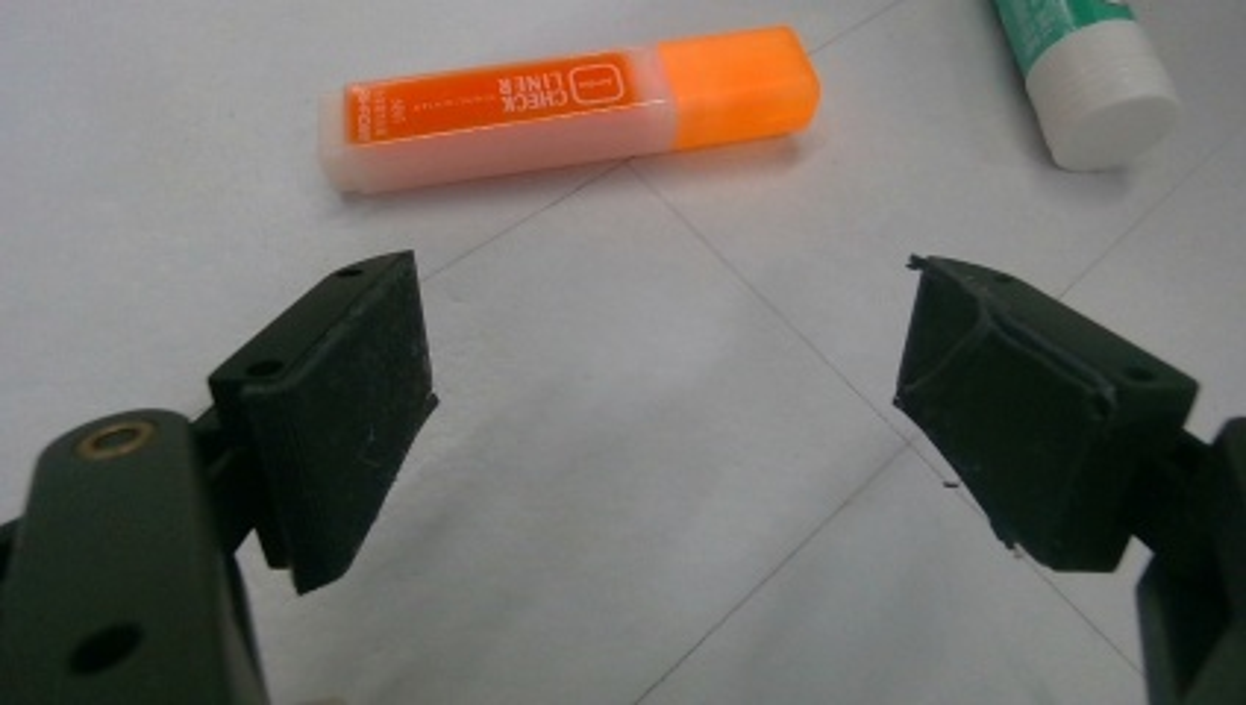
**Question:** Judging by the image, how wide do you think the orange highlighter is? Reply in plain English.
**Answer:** Somewhere near 23 millimetres.

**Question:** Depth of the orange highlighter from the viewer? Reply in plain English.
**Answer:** That's 146 millimetres.

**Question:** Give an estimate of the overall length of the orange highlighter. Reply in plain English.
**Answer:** Somewhere around 113 millimetres.

